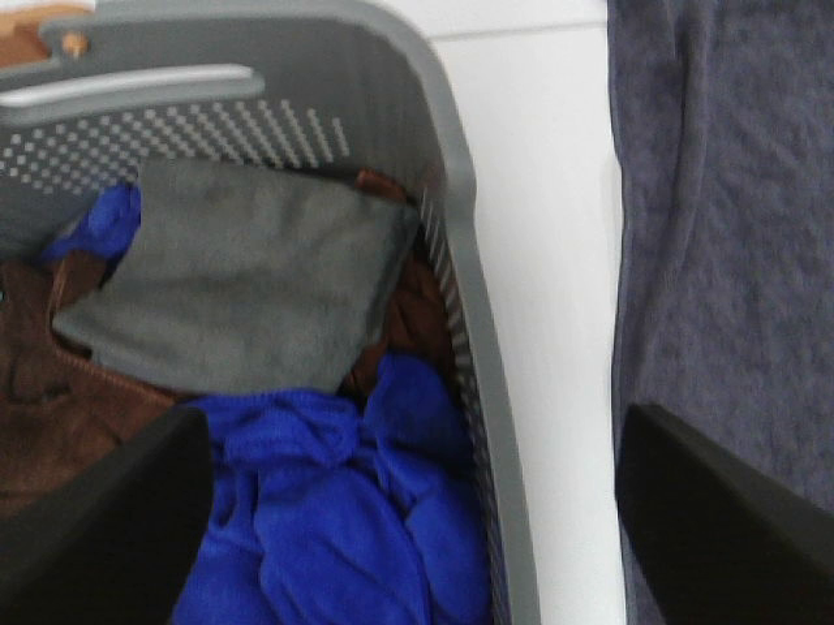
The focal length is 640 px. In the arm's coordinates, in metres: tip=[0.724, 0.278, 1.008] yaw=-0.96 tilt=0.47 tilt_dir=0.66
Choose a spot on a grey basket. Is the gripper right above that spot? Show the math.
Grey basket: pixel (456, 261)
Where the gripper would land: (415, 387)
Error right in the image: about 0.015 m
Error up in the image: about 0.053 m
Image right, in the arm's axes = (cos(yaw), sin(yaw)) = (cos(-0.96), sin(-0.96)) = (0.574, -0.819)
Image up, in the arm's axes = (-sin(yaw), cos(yaw)) = (0.819, 0.574)
Move = error right * image right + error up * image up = 0.015 * (0.574, -0.819) + 0.053 * (0.819, 0.574) = (0.052, 0.018) m
Goal = tip + move = (0.724, 0.278) + (0.052, 0.018) = (0.776, 0.296) m
Distance to move = sqrt(0.052^2 + 0.018^2) = 0.055 m
Lined up (within 0.02 m)? 0.055 >= 0.02, so no
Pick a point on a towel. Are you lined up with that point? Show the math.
Towel: pixel (731, 220)
Where the gripper would land: (415, 387)
Error right in the image: about 0.199 m
Error up in the image: about 0.105 m
Image right, in the arm's axes = (cos(yaw), sin(yaw)) = (cos(-0.96), sin(-0.96)) = (0.574, -0.819)
Image up, in the arm's axes = (-sin(yaw), cos(yaw)) = (0.819, 0.574)
Move = error right * image right + error up * image up = 0.199 * (0.574, -0.819) + 0.105 * (0.819, 0.574) = (0.200, -0.103) m
Goal = tip + move = (0.724, 0.278) + (0.200, -0.103) = (0.924, 0.175) m
Distance to move = sqrt(0.200^2 + (-0.103)^2) = 0.225 m
Lined up (within 0.02 m)? 0.225 >= 0.02, so no
